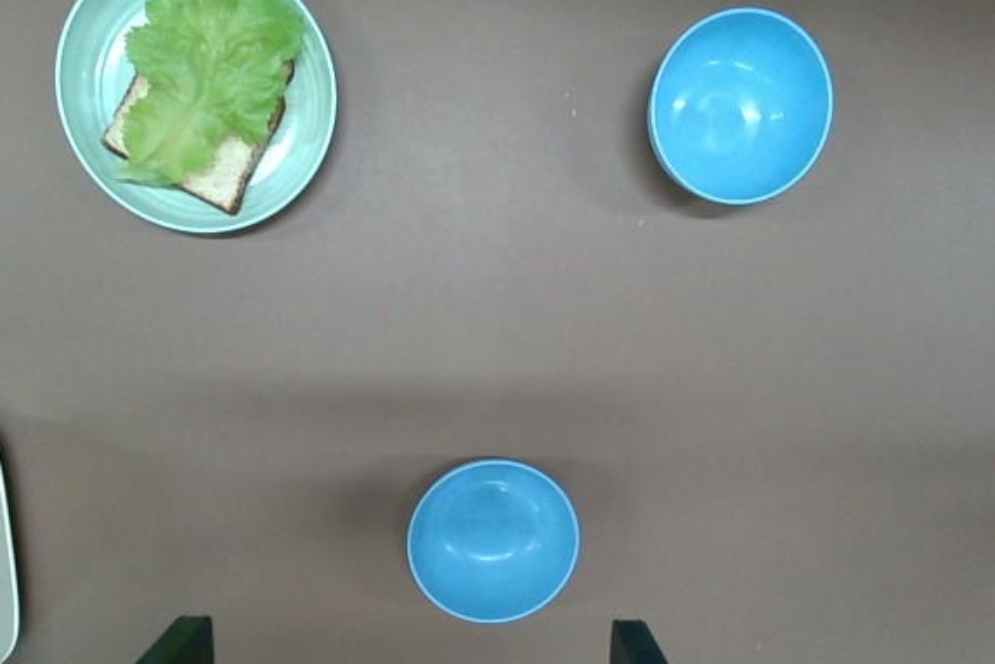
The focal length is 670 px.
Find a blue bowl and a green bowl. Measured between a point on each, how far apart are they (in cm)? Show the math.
Blue bowl: at (742, 87), depth ≈ 51.4 cm
Green bowl: at (92, 65), depth ≈ 48.9 cm
Difference in the image plane ≈ 48.8 cm
Depth difference = 51.4 − 48.9 = 2.5 cm
Straight-line distance = √(difference in the image plane² + depth difference²) = √(48.8² + 2.5²) = 48.9 cm
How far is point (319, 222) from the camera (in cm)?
52.5
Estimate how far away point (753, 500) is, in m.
0.581
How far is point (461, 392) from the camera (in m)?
0.553
